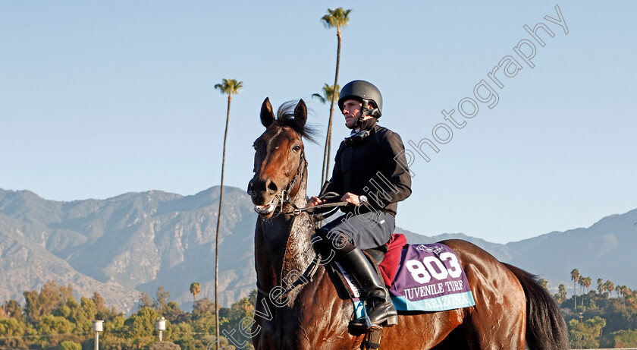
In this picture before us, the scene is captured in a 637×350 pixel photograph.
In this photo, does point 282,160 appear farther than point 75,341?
No

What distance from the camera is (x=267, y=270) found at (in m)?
6.17

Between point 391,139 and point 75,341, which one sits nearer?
point 391,139

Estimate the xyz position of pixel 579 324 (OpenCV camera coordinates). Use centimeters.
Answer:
(2721, 1556, 6962)

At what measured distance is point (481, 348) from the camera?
23.1ft

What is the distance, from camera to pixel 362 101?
6871 millimetres

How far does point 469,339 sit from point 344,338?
1.70m

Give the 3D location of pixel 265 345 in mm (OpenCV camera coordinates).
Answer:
(-471, 1517, 5969)

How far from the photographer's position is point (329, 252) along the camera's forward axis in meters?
6.36

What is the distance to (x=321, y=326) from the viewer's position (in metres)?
5.92

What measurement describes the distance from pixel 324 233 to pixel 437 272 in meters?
1.46

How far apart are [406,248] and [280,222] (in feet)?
5.34

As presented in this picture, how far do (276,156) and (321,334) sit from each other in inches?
64.2

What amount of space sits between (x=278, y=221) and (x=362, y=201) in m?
0.82

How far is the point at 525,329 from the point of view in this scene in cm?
765

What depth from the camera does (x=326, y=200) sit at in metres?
6.79

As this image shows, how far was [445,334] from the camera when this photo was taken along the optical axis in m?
7.03

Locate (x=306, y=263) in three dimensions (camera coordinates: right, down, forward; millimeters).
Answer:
(-109, 819, 6223)

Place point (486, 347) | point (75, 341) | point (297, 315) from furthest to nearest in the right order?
point (75, 341) > point (486, 347) > point (297, 315)

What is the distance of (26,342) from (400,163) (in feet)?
228

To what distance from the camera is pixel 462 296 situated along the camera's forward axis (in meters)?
7.04

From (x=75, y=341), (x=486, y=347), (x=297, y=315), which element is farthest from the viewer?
(x=75, y=341)
